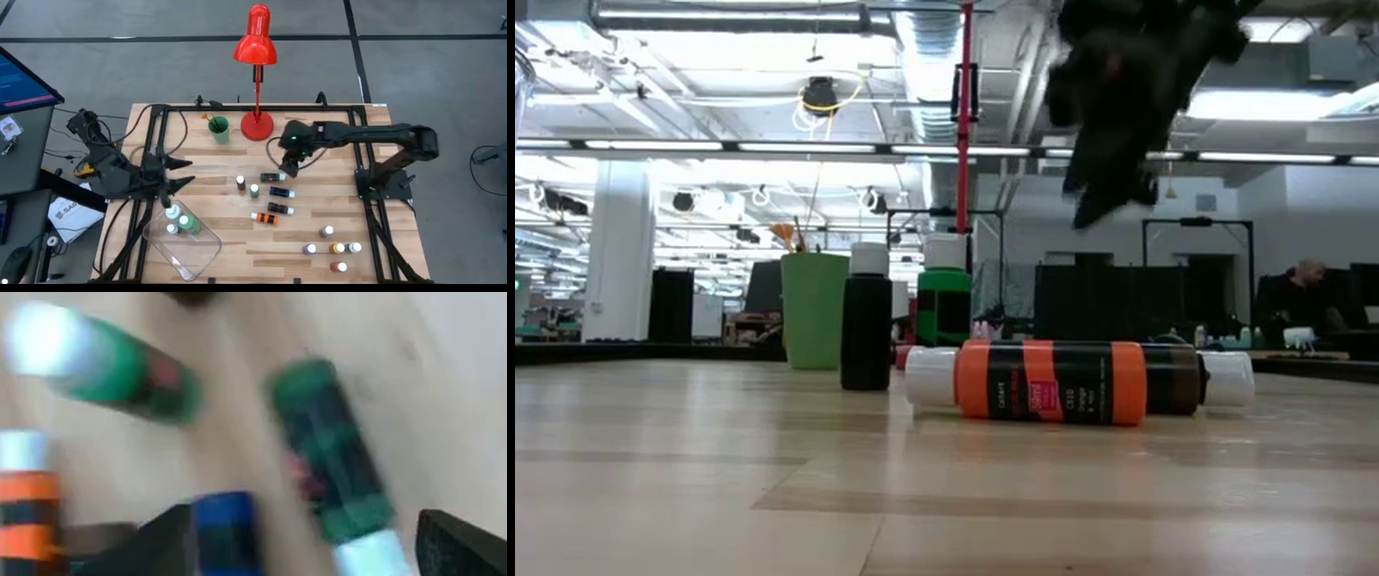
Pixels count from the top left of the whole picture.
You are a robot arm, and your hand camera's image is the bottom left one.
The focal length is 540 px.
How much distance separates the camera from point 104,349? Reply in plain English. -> The estimated depth of point 104,349 from the camera is 197 mm.
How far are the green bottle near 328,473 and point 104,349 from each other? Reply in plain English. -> The segment joining the green bottle near 328,473 and point 104,349 has a length of 98 mm.
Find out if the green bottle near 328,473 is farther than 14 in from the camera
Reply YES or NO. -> NO
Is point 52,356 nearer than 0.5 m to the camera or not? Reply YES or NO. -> YES
